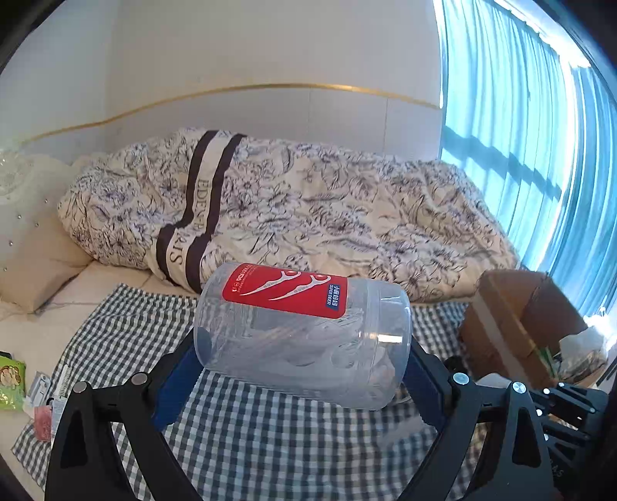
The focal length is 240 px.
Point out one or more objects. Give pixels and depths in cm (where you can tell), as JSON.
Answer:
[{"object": "clear plastic jar", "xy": [304, 335]}, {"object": "floral duvet", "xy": [289, 215], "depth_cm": 65.0}, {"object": "checked cloth", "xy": [269, 442], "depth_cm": 24.8}]

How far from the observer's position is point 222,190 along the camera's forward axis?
67.3cm

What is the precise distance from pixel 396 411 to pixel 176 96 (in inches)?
61.84

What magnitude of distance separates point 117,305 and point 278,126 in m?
1.05

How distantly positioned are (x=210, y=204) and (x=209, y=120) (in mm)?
708

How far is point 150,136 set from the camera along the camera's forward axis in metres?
1.05

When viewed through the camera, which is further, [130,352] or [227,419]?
[130,352]

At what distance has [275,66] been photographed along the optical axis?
882mm

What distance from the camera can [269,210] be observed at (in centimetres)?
66.6

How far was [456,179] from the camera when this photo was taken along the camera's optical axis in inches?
24.87

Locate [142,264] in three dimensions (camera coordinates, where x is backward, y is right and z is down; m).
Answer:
(-0.527, -0.409, 0.001)

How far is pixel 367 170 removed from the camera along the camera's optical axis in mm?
691

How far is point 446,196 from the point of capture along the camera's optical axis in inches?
23.76

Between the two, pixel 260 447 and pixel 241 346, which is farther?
pixel 260 447

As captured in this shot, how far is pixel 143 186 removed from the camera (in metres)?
0.66

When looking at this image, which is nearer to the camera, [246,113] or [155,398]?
[155,398]

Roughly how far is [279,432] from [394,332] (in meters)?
0.28

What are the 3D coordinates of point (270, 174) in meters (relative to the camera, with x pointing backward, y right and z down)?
(-0.705, -0.089, -0.284)
